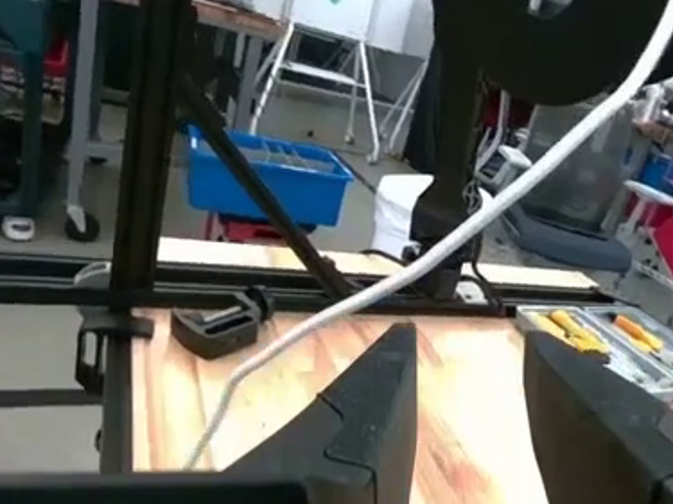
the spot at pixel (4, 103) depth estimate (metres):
2.50
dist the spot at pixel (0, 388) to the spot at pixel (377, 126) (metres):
4.08
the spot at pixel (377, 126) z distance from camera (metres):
5.17
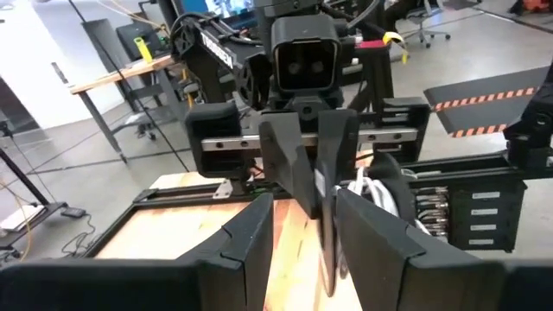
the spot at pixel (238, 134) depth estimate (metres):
0.22
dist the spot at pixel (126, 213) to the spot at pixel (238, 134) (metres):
0.74
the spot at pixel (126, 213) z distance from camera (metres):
0.81
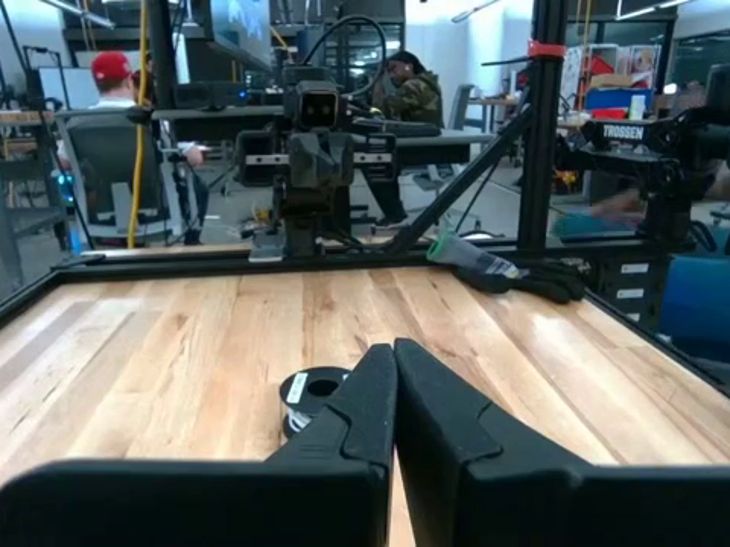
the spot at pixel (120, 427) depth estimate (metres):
0.39
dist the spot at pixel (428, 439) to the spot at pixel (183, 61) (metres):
1.16
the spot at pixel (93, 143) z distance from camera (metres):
1.89
